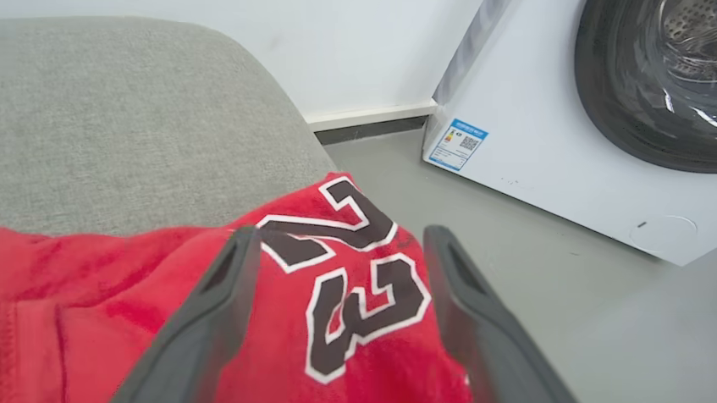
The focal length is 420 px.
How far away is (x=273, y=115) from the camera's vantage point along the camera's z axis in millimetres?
305

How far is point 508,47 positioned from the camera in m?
0.669

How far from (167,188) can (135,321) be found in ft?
0.315

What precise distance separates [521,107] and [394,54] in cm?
23.6

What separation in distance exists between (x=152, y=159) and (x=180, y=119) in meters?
0.043

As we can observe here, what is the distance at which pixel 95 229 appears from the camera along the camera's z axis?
18.9 cm

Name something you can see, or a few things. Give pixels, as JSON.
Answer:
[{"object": "garment", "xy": [274, 371]}, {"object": "white washing machine", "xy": [587, 151]}]

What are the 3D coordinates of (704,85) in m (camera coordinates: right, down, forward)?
(0.499, -0.168, 0.607)

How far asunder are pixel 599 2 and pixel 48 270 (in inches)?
25.76

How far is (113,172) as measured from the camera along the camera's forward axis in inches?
8.43

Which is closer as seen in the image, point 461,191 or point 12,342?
point 12,342

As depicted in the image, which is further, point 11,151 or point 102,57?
point 102,57

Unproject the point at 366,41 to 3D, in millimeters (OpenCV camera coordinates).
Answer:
(11, -253, 659)

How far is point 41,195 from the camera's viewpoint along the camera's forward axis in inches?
7.51

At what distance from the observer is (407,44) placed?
0.708 m

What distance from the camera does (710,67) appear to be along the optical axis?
595 millimetres

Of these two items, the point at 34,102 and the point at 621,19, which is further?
the point at 621,19

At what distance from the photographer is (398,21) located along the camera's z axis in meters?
0.661
